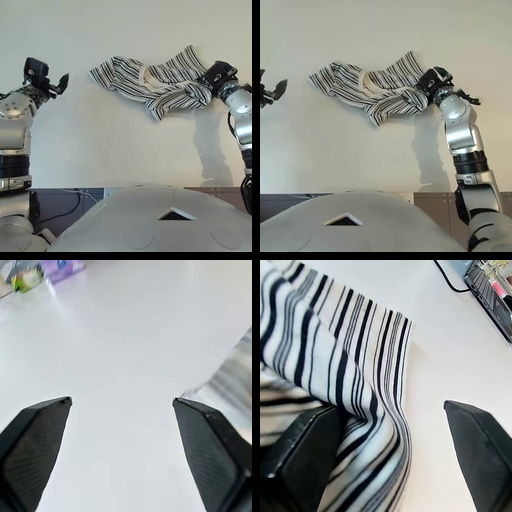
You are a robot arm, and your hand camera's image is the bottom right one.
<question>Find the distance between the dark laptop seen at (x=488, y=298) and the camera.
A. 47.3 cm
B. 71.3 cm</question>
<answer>A</answer>
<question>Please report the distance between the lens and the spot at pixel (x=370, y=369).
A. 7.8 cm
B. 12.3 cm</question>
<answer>B</answer>
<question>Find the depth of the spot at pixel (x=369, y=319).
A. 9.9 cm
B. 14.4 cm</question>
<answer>B</answer>
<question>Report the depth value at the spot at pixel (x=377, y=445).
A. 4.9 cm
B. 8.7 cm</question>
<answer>B</answer>
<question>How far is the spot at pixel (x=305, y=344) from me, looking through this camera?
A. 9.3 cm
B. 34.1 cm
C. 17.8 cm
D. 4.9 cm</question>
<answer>A</answer>
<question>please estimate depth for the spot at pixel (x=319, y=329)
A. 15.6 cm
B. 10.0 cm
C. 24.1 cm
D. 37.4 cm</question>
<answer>B</answer>
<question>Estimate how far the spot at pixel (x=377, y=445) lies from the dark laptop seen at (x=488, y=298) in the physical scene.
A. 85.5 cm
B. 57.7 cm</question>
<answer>B</answer>
